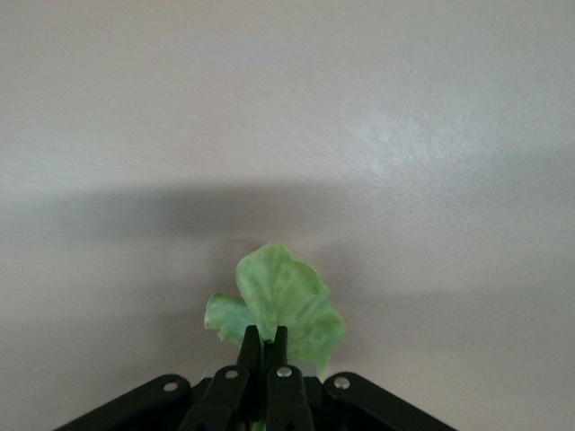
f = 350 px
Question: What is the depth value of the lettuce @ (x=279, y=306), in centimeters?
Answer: Roughly 16.4 cm.

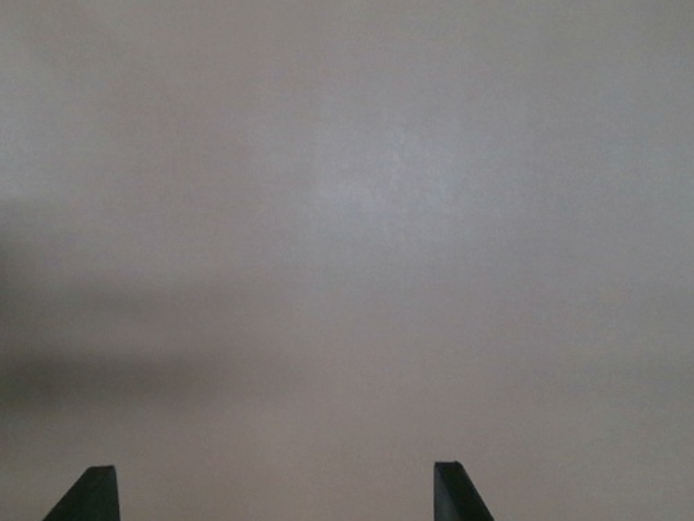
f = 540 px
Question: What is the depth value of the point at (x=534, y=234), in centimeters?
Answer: Roughly 57.9 cm.

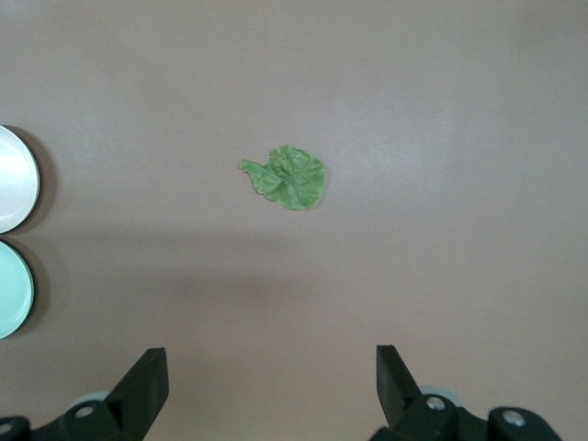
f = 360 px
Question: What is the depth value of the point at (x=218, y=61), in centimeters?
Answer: Roughly 60.3 cm.

